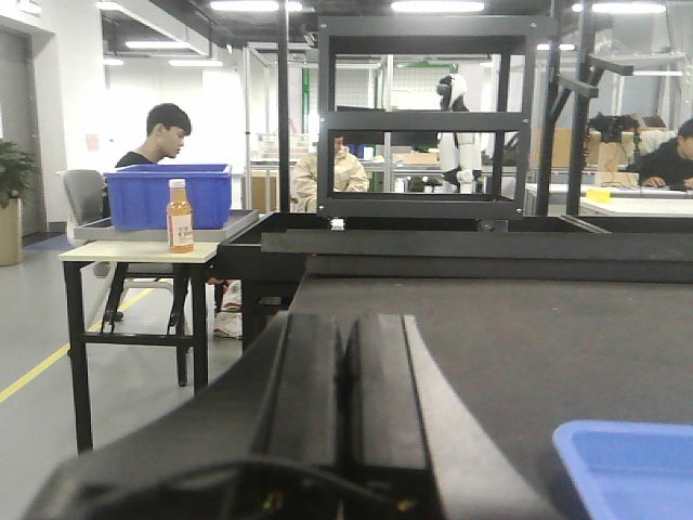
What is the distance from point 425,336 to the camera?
0.72 m

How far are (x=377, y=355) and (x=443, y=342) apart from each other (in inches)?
24.70

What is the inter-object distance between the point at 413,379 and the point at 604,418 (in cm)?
50.3

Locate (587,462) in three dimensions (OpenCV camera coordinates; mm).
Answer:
(202, 179, 429)

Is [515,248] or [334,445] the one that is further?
[515,248]

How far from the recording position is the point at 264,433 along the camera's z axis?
7.4 centimetres

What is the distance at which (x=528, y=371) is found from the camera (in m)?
0.61

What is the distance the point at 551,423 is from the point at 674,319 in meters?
0.42

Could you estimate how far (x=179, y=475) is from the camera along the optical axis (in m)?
0.06

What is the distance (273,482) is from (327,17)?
1.60 metres

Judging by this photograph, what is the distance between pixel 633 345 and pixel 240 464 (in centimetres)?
75.4

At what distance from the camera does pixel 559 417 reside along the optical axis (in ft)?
1.68

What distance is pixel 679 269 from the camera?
3.168 ft

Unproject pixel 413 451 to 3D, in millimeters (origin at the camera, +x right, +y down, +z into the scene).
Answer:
(11, 30, 76)

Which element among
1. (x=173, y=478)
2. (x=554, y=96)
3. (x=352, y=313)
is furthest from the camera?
(x=554, y=96)

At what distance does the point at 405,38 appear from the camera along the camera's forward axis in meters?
1.62

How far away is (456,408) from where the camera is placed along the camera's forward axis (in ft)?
0.28

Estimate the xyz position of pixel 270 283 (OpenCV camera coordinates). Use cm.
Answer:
(-16.7, 12.4, 141.1)

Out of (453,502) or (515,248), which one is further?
(515,248)

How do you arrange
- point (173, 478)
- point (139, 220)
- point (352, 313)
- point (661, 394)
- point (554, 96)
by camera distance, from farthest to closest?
point (554, 96) > point (139, 220) > point (352, 313) > point (661, 394) > point (173, 478)

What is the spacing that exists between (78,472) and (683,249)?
112.2cm

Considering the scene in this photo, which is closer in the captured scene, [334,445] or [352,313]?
[334,445]

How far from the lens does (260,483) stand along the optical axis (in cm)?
6.6
